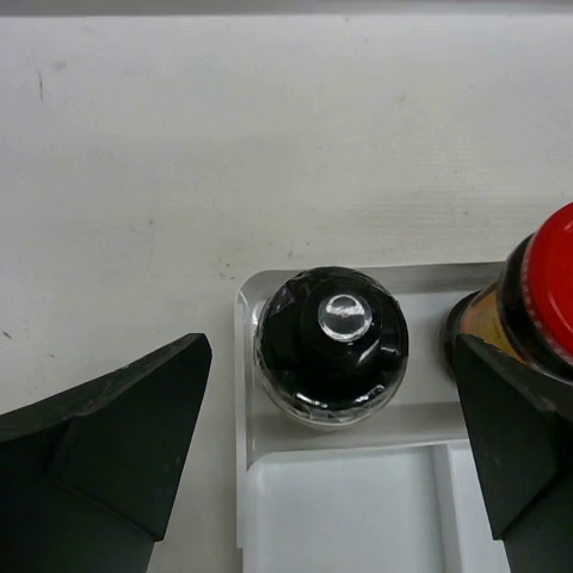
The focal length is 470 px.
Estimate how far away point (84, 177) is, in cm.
30.5
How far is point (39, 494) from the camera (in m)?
0.069
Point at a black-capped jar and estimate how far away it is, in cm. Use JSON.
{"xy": [331, 334], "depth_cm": 14.3}
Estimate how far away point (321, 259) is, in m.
0.298
